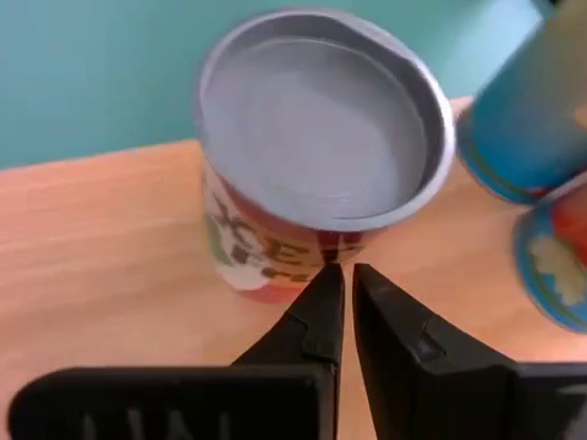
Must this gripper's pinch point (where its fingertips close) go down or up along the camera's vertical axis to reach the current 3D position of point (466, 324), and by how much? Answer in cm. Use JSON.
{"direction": "down", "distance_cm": 2.7}

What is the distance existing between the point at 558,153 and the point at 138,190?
0.172 m

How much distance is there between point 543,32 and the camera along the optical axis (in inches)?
5.94

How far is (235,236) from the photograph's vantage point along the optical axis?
11.6 cm

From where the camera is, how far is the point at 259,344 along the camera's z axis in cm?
6.6

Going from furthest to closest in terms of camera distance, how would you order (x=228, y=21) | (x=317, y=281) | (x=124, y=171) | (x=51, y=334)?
(x=228, y=21) → (x=124, y=171) → (x=51, y=334) → (x=317, y=281)

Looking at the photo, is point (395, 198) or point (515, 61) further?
point (515, 61)

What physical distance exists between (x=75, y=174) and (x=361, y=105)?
116 millimetres

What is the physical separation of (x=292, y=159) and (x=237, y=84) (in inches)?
0.99

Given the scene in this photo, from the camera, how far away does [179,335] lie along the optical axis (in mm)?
147

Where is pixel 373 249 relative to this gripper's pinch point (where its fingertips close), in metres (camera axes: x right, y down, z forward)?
(0.017, -0.005, 0.066)

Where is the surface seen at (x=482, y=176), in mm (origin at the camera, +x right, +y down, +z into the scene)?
(95, -22, 195)

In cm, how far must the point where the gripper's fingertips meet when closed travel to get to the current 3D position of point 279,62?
6.6

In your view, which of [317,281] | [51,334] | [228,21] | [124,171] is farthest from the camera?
[228,21]

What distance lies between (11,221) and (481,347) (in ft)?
0.524

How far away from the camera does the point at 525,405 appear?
1.41 inches

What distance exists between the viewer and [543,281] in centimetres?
16.9

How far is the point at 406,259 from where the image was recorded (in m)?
0.176

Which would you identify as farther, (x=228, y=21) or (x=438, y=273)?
(x=228, y=21)

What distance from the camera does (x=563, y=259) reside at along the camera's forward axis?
0.157 m

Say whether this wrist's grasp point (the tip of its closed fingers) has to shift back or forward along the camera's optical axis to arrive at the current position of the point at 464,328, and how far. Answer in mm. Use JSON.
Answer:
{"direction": "forward", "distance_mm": 61}

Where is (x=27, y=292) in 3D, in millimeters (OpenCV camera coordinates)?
(-91, 25, 143)

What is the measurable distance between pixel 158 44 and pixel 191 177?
12.0 cm

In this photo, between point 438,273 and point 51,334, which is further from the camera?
point 438,273

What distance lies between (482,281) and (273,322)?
9.8 centimetres

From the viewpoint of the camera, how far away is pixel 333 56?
0.382 feet

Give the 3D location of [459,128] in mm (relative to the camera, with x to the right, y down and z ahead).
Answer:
(87, -48, 204)
